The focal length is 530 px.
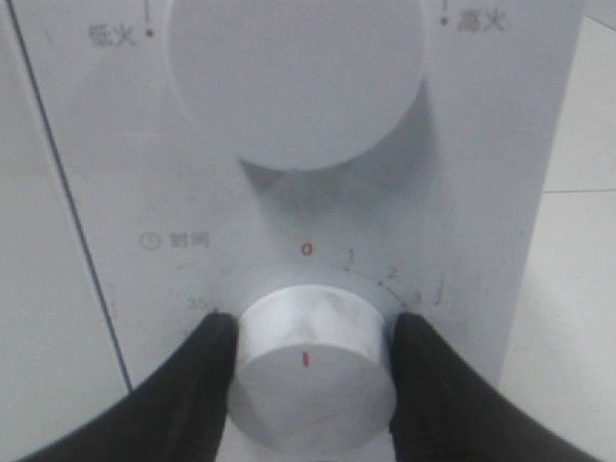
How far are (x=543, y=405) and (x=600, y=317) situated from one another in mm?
74

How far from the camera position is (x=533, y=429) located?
0.079 m

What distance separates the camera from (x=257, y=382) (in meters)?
0.109

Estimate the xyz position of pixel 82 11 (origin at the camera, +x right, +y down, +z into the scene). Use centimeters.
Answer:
(-3.7, -3.6, 8.6)

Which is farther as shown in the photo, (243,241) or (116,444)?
(243,241)

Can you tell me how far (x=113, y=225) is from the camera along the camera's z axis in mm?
109

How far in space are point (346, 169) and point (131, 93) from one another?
41mm

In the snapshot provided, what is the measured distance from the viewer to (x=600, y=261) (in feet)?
1.062

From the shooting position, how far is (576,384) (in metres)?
0.249

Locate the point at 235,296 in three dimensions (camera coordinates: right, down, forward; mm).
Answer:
(-16, 14, 117)

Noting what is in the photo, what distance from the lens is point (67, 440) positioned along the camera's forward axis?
0.226 feet

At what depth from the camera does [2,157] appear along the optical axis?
0.101 metres

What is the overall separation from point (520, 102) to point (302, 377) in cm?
6.6

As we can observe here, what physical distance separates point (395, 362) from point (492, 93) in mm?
58

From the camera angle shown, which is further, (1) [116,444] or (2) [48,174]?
(2) [48,174]

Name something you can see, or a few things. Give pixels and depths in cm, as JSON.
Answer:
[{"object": "larger power knob", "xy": [296, 67], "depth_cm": 7.5}]

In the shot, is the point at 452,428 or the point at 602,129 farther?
the point at 602,129

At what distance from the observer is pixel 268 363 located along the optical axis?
107mm
